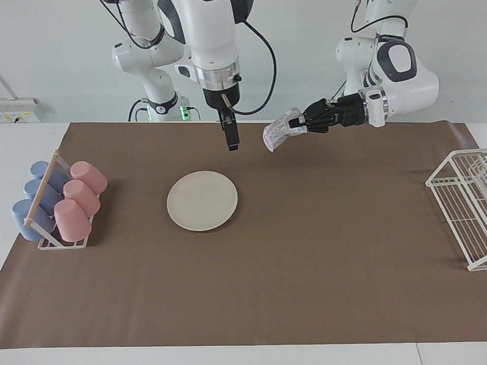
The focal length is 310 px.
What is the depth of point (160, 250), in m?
0.927
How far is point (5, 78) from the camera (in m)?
1.741
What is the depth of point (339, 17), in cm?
154.6
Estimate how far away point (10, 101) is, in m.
1.847
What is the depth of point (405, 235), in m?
0.964
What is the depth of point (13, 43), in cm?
158.8
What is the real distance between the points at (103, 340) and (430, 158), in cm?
119.2
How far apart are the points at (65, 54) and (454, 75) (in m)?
2.199
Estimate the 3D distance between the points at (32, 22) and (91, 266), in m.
1.332
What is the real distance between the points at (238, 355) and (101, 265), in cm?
46.3
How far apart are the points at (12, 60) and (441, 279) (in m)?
2.194
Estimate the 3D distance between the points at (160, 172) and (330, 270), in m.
0.653
